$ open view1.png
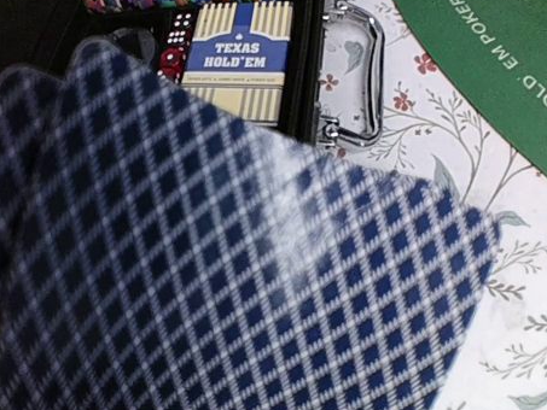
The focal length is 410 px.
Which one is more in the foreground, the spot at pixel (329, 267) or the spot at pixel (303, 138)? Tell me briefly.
I'd say the spot at pixel (329, 267).
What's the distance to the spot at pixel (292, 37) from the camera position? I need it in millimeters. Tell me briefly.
I'd estimate 241 mm.
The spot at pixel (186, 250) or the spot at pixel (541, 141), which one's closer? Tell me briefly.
The spot at pixel (186, 250) is closest.
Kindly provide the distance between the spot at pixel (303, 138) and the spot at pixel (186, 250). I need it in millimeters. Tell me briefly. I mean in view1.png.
Best guess: 169 mm.
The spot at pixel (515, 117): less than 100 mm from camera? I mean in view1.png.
No.
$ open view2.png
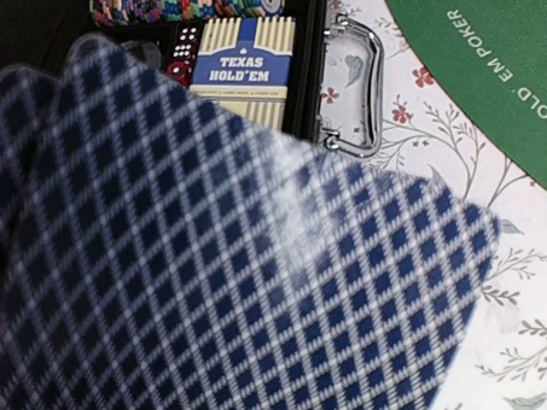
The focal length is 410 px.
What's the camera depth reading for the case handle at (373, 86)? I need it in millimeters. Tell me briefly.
Depth: 259 mm.
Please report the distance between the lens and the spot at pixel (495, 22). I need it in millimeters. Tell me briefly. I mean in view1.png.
Estimated at 249 mm.
